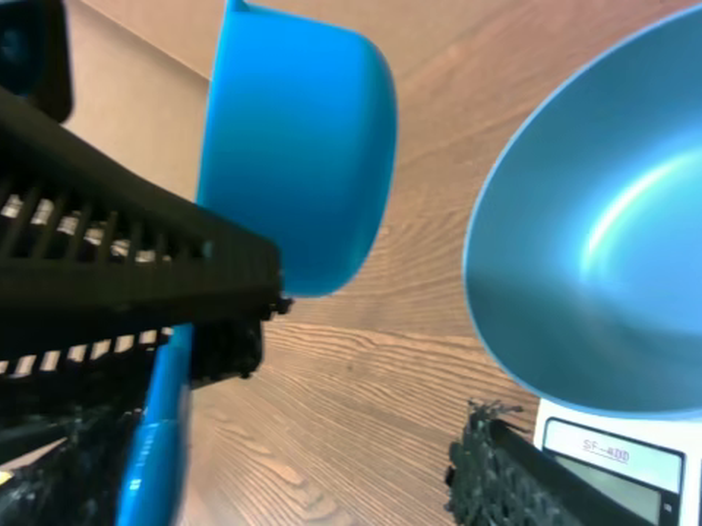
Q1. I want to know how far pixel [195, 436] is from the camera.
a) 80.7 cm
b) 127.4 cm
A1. a

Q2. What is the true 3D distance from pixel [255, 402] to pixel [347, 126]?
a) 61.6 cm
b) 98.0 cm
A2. a

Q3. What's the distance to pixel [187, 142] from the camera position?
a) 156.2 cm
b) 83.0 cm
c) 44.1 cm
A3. b

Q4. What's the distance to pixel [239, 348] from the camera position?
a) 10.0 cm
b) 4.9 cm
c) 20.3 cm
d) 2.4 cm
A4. a

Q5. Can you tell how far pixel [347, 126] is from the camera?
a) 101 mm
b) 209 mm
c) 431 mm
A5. a

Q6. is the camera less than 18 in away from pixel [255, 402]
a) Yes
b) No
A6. b

